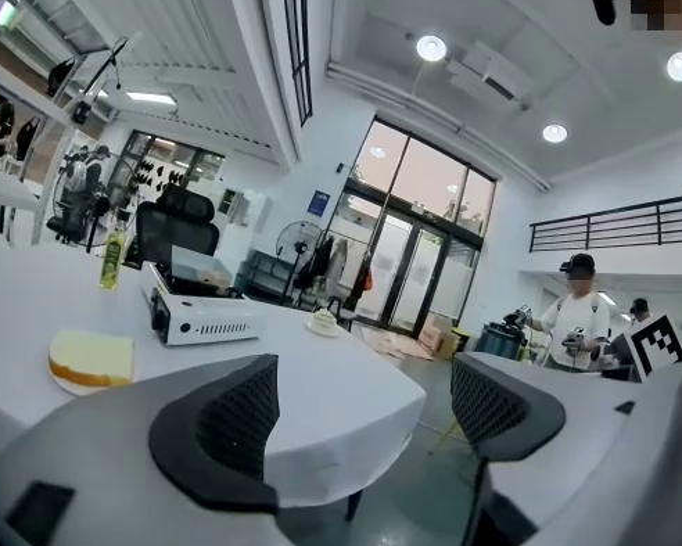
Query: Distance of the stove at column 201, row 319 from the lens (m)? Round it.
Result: 0.41 m.
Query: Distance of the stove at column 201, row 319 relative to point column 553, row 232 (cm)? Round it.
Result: 622 cm.
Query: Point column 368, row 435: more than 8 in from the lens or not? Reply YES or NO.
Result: YES.
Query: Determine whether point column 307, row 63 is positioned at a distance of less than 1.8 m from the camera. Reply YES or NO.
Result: NO.
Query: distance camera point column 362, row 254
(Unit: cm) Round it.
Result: 423 cm.
